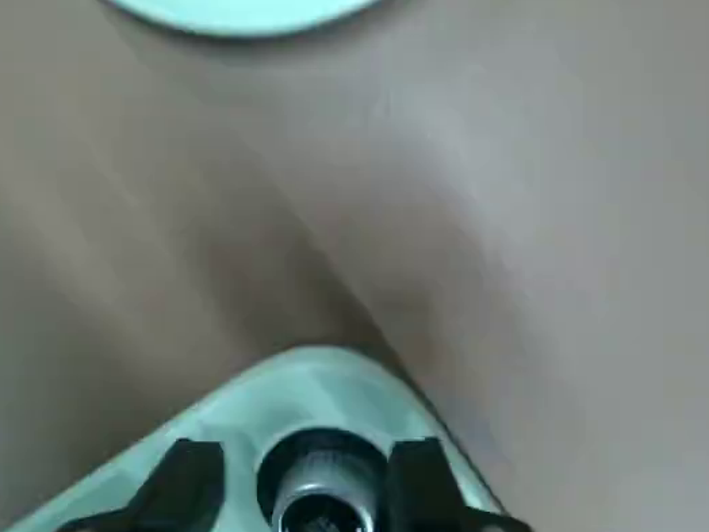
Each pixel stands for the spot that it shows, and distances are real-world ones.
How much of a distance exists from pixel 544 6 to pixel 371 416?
0.161m

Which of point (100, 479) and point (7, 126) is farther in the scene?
point (7, 126)

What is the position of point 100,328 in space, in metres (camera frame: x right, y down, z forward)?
(-0.113, 0.028, 0.229)

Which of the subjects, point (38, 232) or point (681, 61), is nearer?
point (681, 61)

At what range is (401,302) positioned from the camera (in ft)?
0.716

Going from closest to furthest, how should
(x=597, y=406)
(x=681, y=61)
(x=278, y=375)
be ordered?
(x=278, y=375) → (x=681, y=61) → (x=597, y=406)

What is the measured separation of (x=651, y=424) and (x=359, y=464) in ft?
0.437

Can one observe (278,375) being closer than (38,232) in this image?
Yes

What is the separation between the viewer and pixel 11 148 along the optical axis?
0.219 metres

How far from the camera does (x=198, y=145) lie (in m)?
0.214

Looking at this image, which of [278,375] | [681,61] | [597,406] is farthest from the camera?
[597,406]

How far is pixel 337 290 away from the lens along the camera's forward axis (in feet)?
0.720

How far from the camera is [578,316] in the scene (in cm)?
21.4

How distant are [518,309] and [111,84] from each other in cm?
18.9

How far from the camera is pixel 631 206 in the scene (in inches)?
8.13

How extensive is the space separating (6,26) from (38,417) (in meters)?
0.170

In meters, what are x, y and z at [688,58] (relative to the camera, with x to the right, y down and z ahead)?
(0.122, -0.076, 0.197)

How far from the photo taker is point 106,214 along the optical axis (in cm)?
22.1

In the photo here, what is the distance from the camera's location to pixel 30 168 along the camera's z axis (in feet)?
0.721

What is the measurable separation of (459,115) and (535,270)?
2.68 inches

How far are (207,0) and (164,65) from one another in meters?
0.033

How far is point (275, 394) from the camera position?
176 mm

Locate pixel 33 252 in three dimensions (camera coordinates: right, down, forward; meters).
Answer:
(-0.141, -0.006, 0.225)
